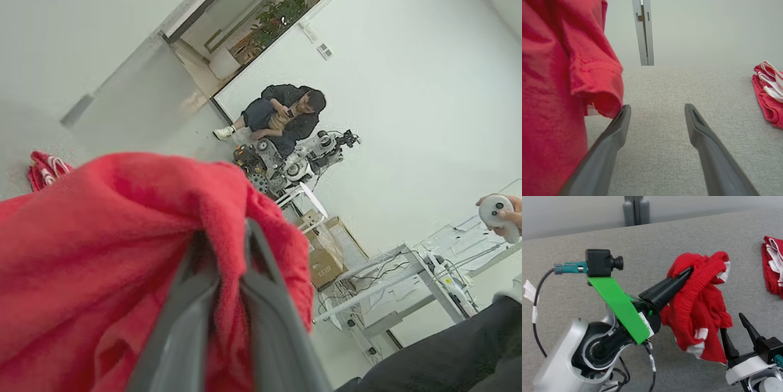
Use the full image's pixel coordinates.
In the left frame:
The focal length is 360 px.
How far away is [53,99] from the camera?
3.317 feet

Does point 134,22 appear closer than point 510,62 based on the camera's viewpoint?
Yes

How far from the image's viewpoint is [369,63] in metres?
3.447

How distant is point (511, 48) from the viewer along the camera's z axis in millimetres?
3349

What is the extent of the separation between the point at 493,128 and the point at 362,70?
1259 mm

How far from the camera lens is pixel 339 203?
11.394 ft

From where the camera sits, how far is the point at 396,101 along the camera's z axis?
11.325ft

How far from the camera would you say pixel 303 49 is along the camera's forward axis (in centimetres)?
343.3

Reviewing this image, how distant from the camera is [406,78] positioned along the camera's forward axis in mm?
3460

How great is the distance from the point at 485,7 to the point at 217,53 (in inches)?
97.69

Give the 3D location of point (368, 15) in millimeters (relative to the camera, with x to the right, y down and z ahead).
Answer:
(967, -1643, 3407)

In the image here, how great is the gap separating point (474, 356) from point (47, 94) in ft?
4.030

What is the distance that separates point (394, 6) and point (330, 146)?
1.561 meters

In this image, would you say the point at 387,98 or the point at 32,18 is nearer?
the point at 32,18

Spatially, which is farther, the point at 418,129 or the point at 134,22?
the point at 418,129

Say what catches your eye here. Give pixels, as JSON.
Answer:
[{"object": "controller", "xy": [492, 206]}, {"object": "garment", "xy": [41, 287]}]

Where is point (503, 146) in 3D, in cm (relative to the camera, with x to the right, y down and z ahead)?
(212.6, -44.2, 338.5)

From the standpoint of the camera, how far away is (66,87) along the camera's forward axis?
1008 mm
